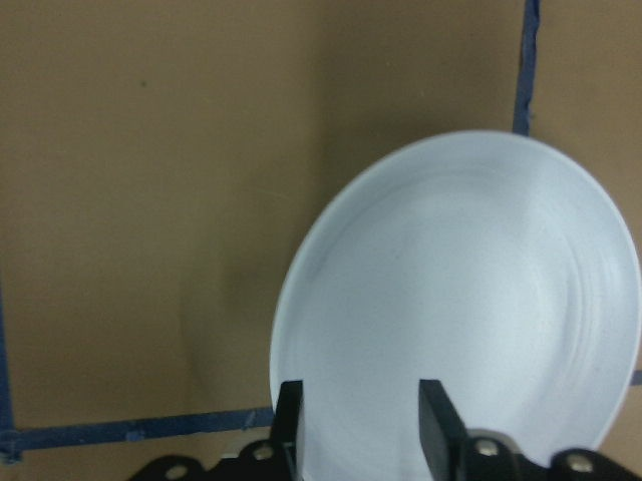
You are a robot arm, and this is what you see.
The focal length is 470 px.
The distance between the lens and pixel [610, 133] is 25.6 cm.
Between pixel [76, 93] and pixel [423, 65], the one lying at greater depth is pixel [423, 65].
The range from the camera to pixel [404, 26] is 21.8 cm.
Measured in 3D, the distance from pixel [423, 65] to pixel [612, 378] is 19.4 cm.
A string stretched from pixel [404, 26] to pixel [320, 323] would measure 14.6 cm.
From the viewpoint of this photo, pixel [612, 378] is 25.1 cm away.
